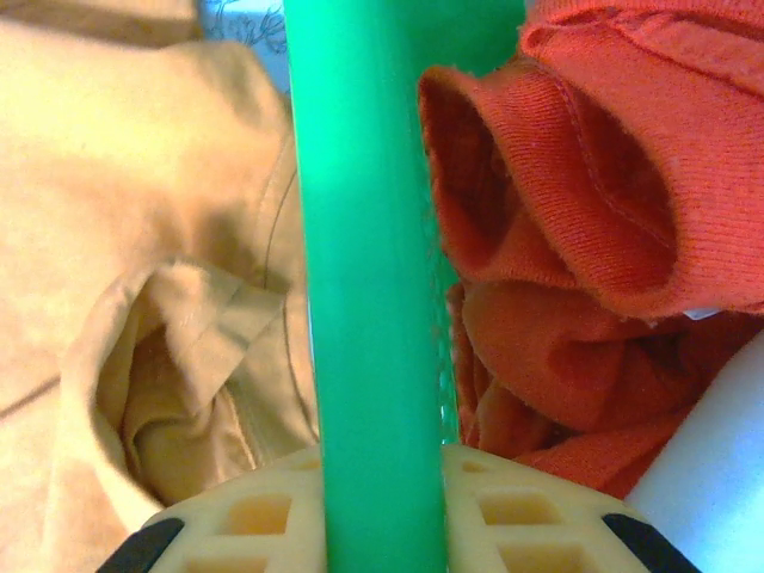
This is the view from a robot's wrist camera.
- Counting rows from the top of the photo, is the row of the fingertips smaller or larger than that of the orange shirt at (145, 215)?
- larger
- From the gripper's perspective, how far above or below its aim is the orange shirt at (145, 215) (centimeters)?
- up by 2.3 centimeters
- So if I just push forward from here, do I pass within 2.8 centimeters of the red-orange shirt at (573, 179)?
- nope
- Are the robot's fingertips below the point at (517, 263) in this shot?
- yep
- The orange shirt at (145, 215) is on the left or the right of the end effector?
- left
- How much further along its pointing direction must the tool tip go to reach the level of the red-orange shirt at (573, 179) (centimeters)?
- about 1.2 centimeters
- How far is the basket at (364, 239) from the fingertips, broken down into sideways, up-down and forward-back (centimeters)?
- left by 0.4 centimeters, up by 5.1 centimeters, back by 1.1 centimeters
